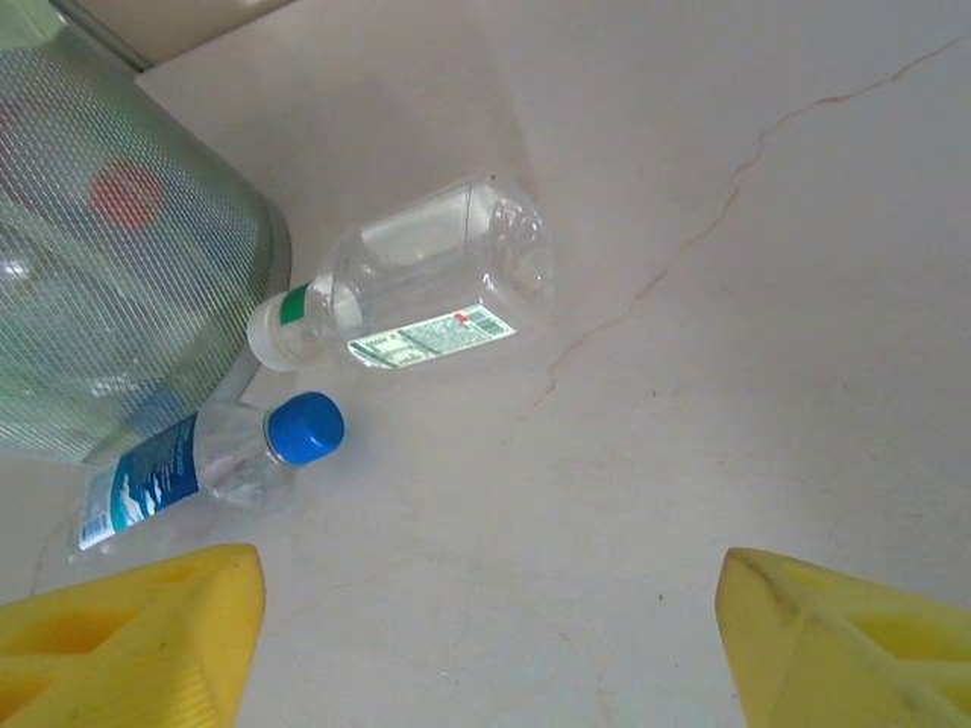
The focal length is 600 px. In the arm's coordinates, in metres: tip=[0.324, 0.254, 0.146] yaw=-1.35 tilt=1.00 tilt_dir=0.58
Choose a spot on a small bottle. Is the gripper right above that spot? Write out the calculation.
Small bottle: at (449, 276)
Where the gripper would land: (677, 614)
Gap right in the image ≈ -0.057 m
Gap up in the image ≈ 0.116 m
Image right, in the arm's axes = (cos(yaw), sin(yaw)) = (cos(-1.35), sin(-1.35)) = (0.219, -0.976)
Image up, in the arm's axes = (-sin(yaw), cos(yaw)) = (0.976, 0.219)
Move = gap right × image right + gap up × image up = -0.057 × (0.219, -0.976) + 0.116 × (0.976, 0.219) = (0.101, 0.081) m
New position = tip + move = (0.324, 0.254) + (0.101, 0.081) = (0.425, 0.335) m
Distance to move = √(0.101² + 0.081²) = 0.129 m
Lined up (within 0.02 m)? 0.129 ≥ 0.02, so no
